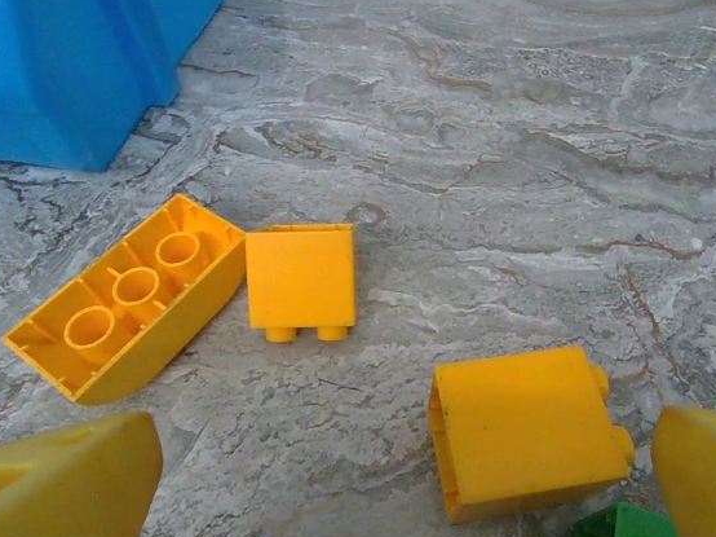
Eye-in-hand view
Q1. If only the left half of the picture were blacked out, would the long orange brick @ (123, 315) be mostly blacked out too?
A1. Yes

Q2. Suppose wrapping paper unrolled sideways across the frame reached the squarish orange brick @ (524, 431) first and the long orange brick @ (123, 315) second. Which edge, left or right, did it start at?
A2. Right

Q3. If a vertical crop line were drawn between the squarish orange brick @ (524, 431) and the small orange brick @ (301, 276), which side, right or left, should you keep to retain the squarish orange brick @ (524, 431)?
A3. Right

